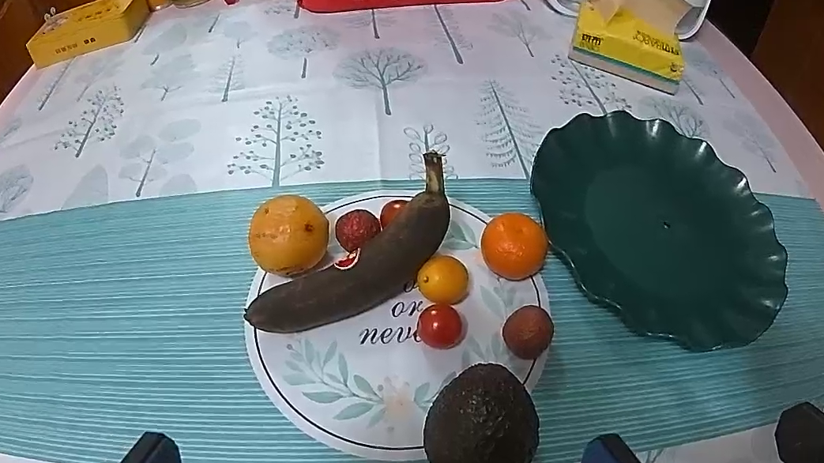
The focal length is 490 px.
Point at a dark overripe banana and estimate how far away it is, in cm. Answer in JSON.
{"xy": [356, 280], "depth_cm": 29.2}
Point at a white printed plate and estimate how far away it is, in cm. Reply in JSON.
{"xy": [331, 382], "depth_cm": 29.2}
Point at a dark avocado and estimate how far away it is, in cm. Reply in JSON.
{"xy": [481, 427], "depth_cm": 22.2}
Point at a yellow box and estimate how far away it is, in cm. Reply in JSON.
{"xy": [84, 27], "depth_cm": 51.5}
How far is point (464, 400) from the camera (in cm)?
23.3
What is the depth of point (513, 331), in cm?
28.1
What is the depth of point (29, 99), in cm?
49.5
